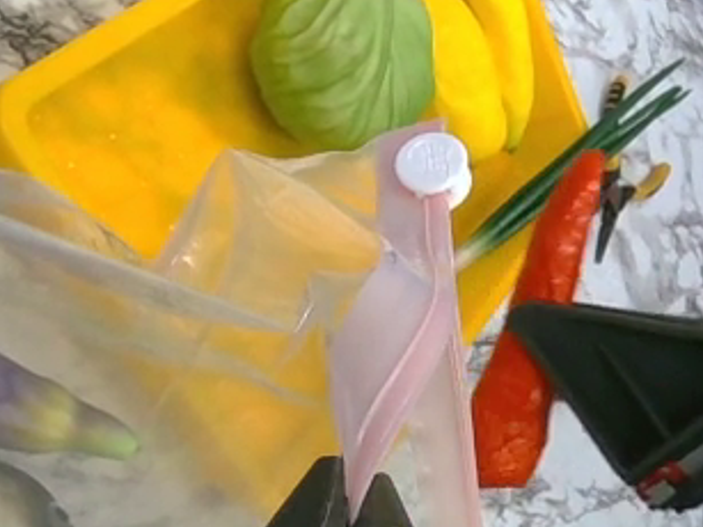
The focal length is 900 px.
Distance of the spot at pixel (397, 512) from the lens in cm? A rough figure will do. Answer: 12 cm.
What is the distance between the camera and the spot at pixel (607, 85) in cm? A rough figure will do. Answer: 79 cm.
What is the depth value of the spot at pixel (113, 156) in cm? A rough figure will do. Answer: 44 cm.
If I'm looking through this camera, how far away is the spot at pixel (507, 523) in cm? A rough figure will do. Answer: 64 cm.
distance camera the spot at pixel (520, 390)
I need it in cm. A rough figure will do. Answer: 37 cm.
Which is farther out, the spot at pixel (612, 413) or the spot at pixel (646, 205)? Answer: The spot at pixel (646, 205).
